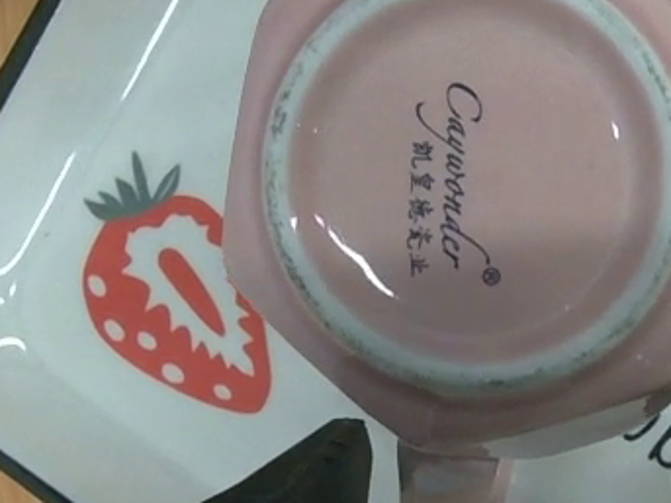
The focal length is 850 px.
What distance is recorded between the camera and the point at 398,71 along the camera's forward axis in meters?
0.096

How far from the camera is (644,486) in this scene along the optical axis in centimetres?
19.2

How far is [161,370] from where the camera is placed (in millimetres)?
231

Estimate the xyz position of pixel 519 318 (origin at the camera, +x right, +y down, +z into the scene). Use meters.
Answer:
(0.020, 0.007, 0.092)

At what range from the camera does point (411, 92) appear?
96mm

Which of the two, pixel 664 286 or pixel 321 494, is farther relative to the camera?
pixel 321 494

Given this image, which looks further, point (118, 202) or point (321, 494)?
point (118, 202)

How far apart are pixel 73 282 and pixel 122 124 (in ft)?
0.140

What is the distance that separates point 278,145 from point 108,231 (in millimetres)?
144

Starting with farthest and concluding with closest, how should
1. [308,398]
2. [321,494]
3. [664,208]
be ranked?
[308,398] → [321,494] → [664,208]

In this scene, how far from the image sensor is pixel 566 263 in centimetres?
9.1

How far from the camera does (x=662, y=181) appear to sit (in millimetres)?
86

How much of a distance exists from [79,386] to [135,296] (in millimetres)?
29

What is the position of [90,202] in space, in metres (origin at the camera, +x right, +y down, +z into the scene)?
(-0.060, -0.012, 0.234)

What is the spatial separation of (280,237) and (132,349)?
144 mm

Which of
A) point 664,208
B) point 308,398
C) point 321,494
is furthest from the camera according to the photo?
point 308,398

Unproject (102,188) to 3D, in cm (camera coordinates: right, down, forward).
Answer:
(-5.7, -1.5, 23.3)

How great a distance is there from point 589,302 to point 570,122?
0.064 feet

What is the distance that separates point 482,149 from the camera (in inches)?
3.70

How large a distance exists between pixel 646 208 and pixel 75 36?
17.1cm

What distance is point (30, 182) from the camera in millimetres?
234

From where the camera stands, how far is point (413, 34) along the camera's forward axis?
9.4 centimetres
